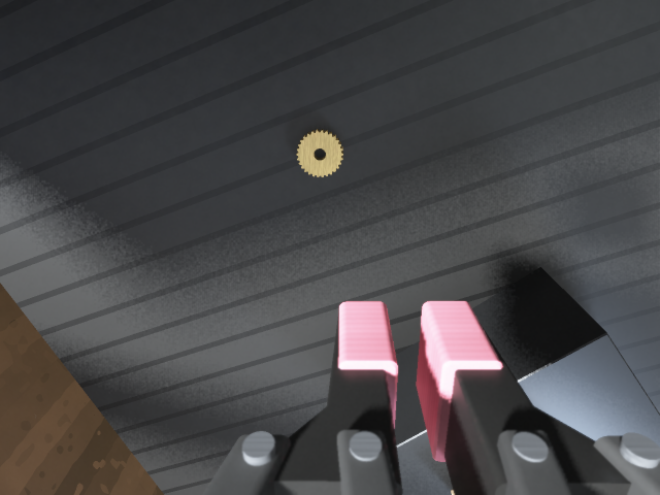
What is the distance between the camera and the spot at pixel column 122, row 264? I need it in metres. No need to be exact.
It's 0.31 metres away.
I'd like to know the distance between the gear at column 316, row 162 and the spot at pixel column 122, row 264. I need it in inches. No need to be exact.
I'd say 7 inches.
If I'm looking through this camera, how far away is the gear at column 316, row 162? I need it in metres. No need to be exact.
Estimated at 0.27 metres.
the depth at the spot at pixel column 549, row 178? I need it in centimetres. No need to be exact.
That's 28 centimetres.
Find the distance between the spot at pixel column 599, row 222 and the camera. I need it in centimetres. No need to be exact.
Close to 29 centimetres.
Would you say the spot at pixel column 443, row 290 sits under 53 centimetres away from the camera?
yes
